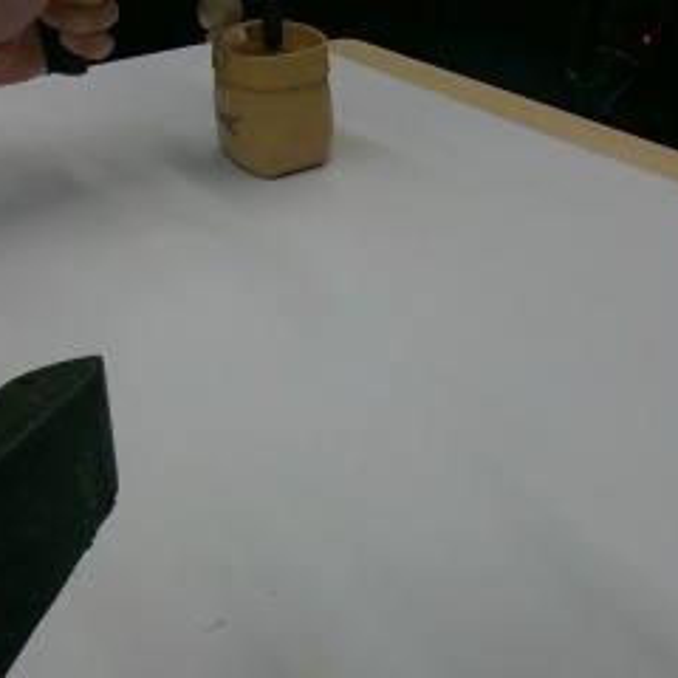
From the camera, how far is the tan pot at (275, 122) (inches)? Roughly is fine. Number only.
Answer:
15
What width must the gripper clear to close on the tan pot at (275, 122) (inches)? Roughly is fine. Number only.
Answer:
3
